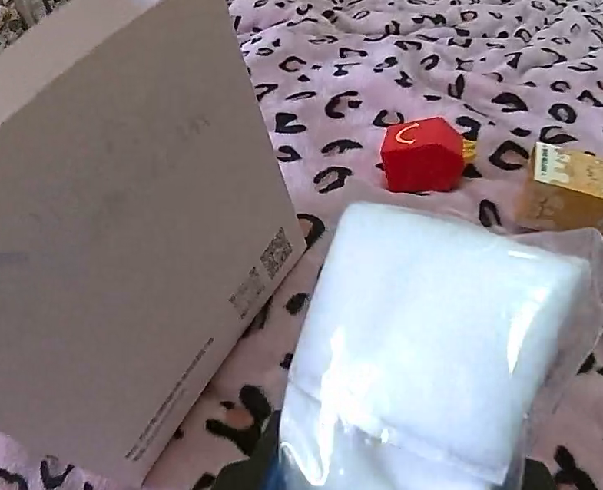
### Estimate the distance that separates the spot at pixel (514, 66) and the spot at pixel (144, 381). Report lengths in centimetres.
About 48 centimetres

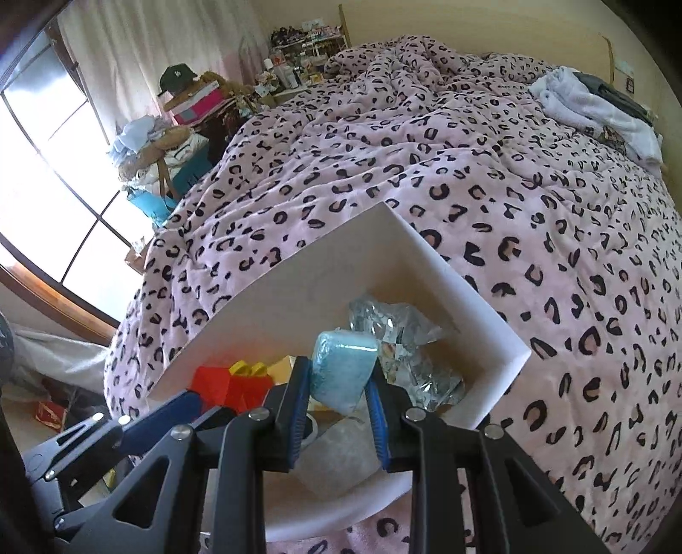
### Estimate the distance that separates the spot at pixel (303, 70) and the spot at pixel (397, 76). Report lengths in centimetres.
About 94 centimetres

